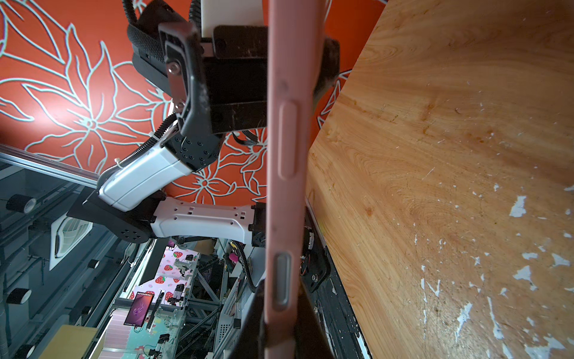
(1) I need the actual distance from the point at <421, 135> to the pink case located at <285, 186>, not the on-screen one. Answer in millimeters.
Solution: The distance is about 327 mm.
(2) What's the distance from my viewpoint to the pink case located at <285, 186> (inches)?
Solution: About 2.0 in.
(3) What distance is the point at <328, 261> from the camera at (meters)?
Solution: It's roughly 0.396 m from the lens.
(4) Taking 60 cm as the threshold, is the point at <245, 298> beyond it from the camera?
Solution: yep
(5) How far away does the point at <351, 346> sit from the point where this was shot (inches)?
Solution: That's 11.5 in.
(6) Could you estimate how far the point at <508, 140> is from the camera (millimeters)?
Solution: It's roughly 205 mm from the lens.
